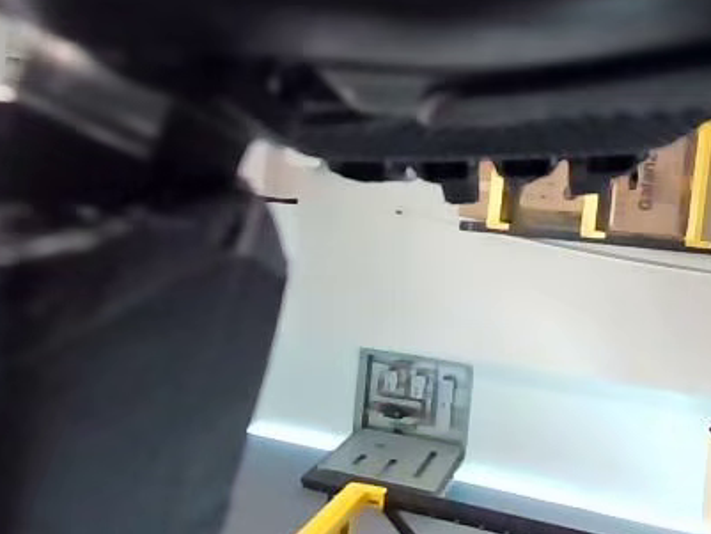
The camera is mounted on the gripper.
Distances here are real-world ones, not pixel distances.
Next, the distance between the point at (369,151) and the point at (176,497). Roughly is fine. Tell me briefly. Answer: Somewhere around 5 cm.
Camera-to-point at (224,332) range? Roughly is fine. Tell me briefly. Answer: Close to 6 cm.
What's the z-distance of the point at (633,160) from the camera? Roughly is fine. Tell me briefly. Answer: That's 8 cm.
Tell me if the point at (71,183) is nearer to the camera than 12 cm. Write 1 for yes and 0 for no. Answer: 1
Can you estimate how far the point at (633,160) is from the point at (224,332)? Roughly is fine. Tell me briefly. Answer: Roughly 6 cm in a straight line.
